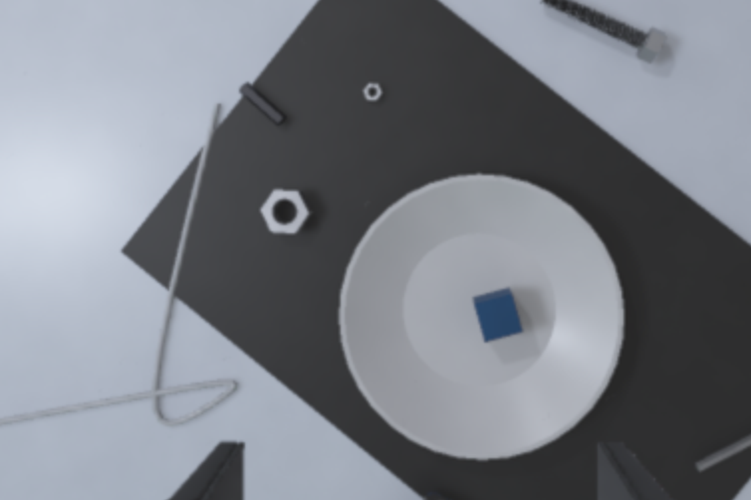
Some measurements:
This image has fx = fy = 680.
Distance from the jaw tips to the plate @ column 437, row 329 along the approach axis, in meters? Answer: Around 0.268 meters forward.
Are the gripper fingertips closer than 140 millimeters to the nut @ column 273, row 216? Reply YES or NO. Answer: NO
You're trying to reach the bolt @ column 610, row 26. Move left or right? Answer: From what I can see, right.
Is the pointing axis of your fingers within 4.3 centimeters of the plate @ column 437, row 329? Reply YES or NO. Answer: YES
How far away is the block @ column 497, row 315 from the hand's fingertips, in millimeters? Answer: About 247 millimeters.
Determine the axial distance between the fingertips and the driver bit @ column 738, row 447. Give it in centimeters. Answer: Around 25.8 centimeters to go.
